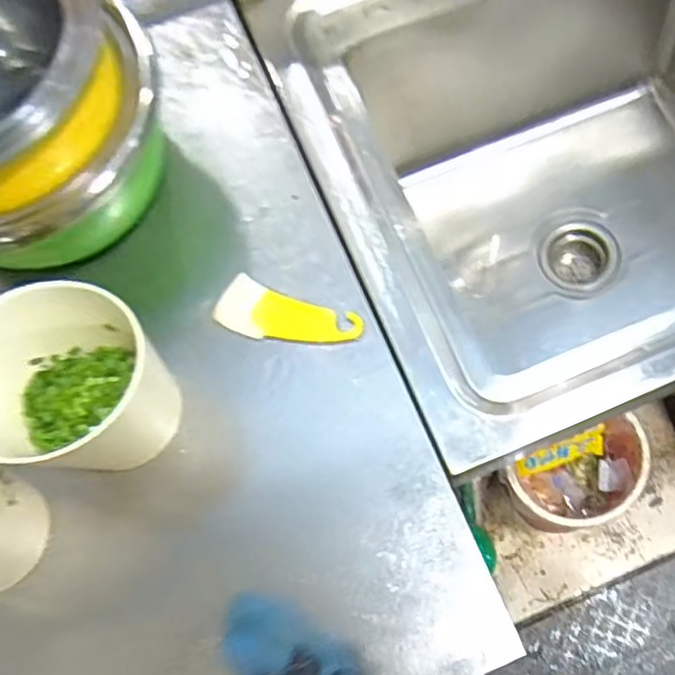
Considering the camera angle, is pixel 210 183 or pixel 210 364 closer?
pixel 210 364

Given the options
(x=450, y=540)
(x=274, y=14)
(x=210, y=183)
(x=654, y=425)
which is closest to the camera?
(x=450, y=540)

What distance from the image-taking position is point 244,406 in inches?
22.35

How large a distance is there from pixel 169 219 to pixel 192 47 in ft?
0.616

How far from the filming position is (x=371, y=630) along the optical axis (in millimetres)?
456

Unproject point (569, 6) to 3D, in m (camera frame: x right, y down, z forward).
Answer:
(0.284, -0.374, 0.783)

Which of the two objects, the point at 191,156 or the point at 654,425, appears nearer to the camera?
the point at 191,156

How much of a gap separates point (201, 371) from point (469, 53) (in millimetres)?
502

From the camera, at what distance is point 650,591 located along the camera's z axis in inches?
43.50

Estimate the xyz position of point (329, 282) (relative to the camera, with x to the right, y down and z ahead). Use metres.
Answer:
(0.000, -0.041, 0.599)

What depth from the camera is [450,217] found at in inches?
38.77

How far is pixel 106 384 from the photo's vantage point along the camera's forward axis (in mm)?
554

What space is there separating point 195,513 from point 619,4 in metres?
0.764

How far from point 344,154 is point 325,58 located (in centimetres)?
11.5

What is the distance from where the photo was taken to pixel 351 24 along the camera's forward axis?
2.438 ft

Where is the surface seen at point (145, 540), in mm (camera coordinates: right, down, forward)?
(-157, 177, 529)

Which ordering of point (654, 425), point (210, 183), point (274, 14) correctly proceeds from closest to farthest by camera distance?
point (210, 183) → point (274, 14) → point (654, 425)

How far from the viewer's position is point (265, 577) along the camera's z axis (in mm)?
500

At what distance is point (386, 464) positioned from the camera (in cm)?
51.9

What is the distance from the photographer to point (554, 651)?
3.569 ft

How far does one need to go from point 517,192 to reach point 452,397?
1.757 feet

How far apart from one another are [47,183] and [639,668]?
123.7 cm

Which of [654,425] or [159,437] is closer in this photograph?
[159,437]
